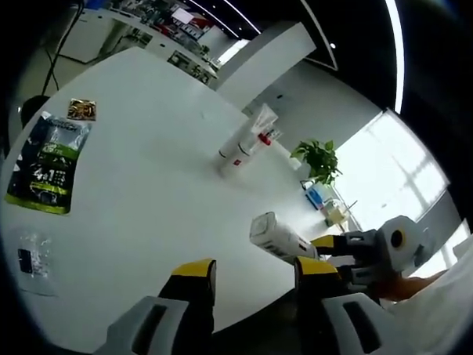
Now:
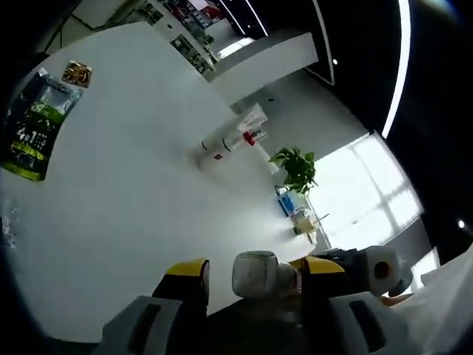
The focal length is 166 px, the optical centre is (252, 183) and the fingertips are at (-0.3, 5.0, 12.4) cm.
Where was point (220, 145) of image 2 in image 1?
[237, 150]
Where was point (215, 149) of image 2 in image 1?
[233, 155]
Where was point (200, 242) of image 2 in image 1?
[230, 249]
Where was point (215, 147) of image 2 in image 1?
[233, 153]
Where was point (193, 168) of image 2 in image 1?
[214, 177]
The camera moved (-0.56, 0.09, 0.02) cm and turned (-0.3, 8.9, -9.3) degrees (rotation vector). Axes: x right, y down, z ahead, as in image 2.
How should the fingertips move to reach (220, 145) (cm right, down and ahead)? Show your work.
Match in image 1: (237, 150)
Lens distortion: small
With the camera's turn undone = (237, 150) rotated by (0.3, -8.9, 9.3) degrees = (216, 144)
Disparity in x = 216 − 220 = -4 px, too small to triangulate
Estimated depth ≈ 34.5 cm
Right of the camera ≈ -6.9 cm
Down from the camera ≈ -8.2 cm
Offset = (right, down, depth) − fingertips = (-6.9, -8.2, 34.5) − (-0.3, 5.0, 12.4) = (-6.6, -13.2, 22.1) cm
Between the fingers? no
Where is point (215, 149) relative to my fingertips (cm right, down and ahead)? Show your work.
Match in image 1: (233, 155)
Lens distortion: small
With the camera's turn undone = (233, 155) rotated by (0.3, -8.9, 9.3) degrees = (211, 148)
Disparity in x = 211 − 215 = -4 px, too small to triangulate
Estimated depth ≈ 34.9 cm
Right of the camera ≈ -8.0 cm
Down from the camera ≈ -7.5 cm
Offset = (right, down, depth) − fingertips = (-8.0, -7.5, 34.9) − (-0.3, 5.0, 12.4) = (-7.7, -12.5, 22.5) cm
Between the fingers? no
